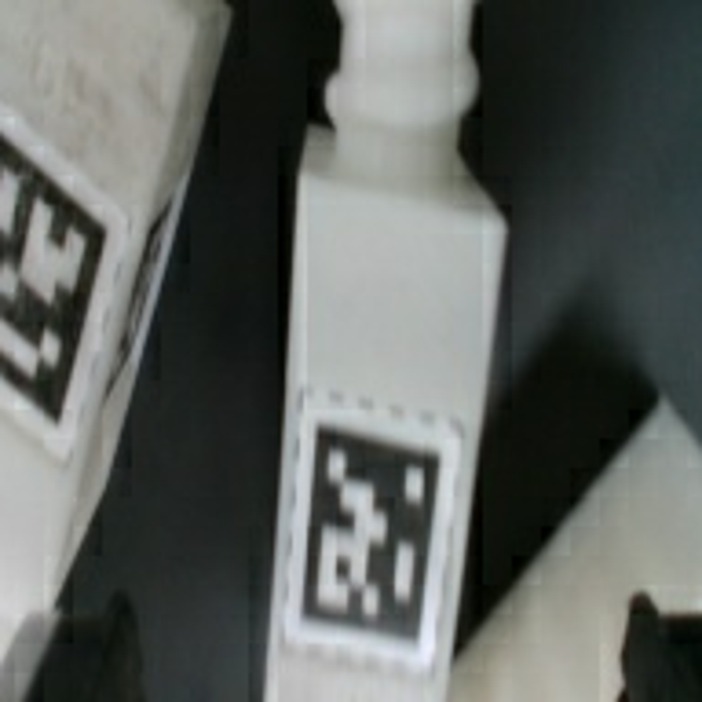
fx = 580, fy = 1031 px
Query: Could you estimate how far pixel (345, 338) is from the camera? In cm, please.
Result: 8.4 cm
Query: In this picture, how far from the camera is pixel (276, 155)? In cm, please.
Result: 11.1 cm
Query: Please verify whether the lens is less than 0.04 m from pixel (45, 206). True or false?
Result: false
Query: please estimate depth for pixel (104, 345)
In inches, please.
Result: 3.5 in
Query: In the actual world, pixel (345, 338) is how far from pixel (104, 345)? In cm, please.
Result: 3.7 cm
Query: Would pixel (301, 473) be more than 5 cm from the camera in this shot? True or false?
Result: true
